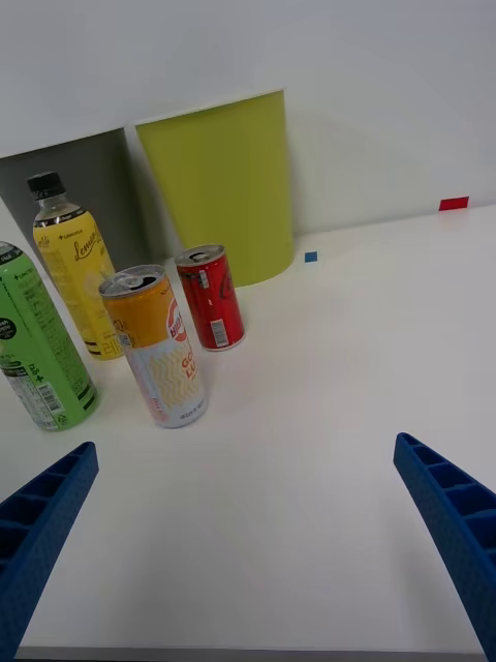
To pick up the red can @ x=212, y=299, how wide is it across?

5.0 cm

distance from camera to the light green bin @ x=222, y=183?

49.6 cm

Now determine: the yellow bottle @ x=74, y=273 or the orange can @ x=161, y=344, which is farther from the camera?

The yellow bottle

Which is nearer to us in this shot, the green bottle @ x=35, y=340 or the red can @ x=212, y=299?

The green bottle

How far does the gray bin @ x=76, y=183 sit from the green bottle @ x=35, y=340?

26.8 cm

For this image, determine the depth of the gray bin @ x=76, y=183.

51.4 cm

Sanity check: how long is the red can @ x=212, y=299 really?

11.4 cm

Ignore everything else; how wide is the orange can @ x=161, y=344?

5.1 cm

